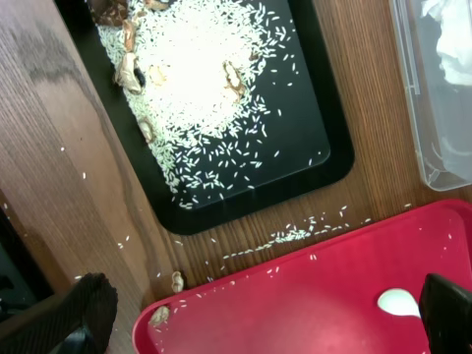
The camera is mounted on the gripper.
Is the red tray near 294,305 right of the gripper or left of it? Reply in plain English. I'm going with right.
How far do I need to slide sideways to line up with the black tray near 308,133 in cm? Reply in plain English. Maybe 4.0 centimeters right.
What forward advance puts the fingertips level with the red tray near 294,305 in cm? Reply in plain English. 19.6 centimeters more.
How far should the end effector advance along its axis to be level with the spoon near 397,303 in cm? Reply in plain English. 20.6 centimeters from the fingertips.
